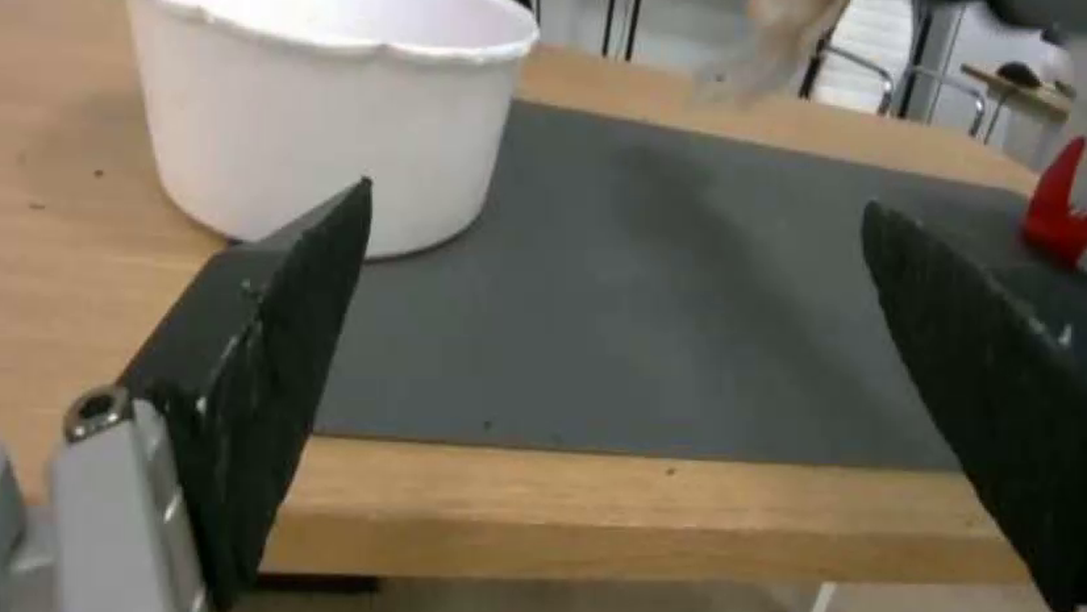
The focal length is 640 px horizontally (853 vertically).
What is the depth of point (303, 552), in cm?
22.8
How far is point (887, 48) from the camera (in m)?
2.61
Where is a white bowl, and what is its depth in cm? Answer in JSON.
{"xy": [315, 100], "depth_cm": 28.0}
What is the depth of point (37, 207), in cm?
31.7
